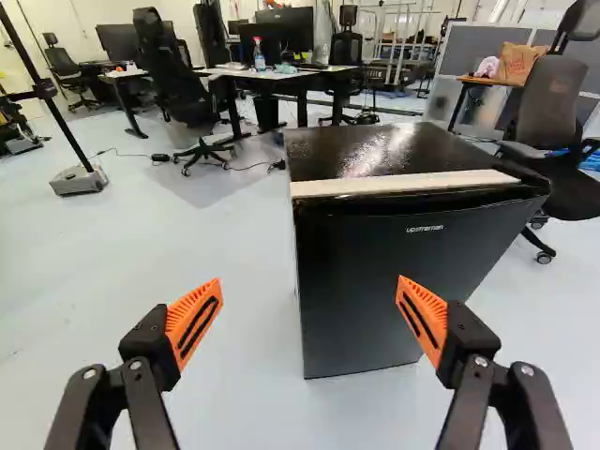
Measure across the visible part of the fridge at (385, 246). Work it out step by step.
True size ≈ 45.2 cm
Endpoints: (296, 254), (518, 235)
Apparent size = √((518 − 296)² + (254 − 235)²) = 223 px
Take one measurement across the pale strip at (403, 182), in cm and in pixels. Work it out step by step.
True size ≈ 41.5 cm
Endpoints: (291, 189), (513, 176)
Apparent size = √((513 − 291)² + (189 − 176)²) = 222 px
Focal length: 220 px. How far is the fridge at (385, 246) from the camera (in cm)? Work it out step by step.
Distance from the camera = focal length × true size ÷ apparent size = 220 × 45.2 ÷ 223 = 44.6 cm
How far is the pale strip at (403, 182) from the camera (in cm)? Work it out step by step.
Distance from the camera = focal length × true size ÷ apparent size = 220 × 41.5 ÷ 222 = 41.1 cm
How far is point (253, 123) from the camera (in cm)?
350.8
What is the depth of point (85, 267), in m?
1.286
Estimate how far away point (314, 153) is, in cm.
50.1
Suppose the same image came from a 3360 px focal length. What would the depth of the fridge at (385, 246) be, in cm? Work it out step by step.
Distance from the camera = focal length × true size ÷ apparent size = 3360 × 45.2 ÷ 223 = 681.0 cm
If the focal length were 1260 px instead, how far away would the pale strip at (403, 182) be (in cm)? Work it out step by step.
Distance from the camera = focal length × true size ÷ apparent size = 1260 × 41.5 ÷ 222 = 235.5 cm
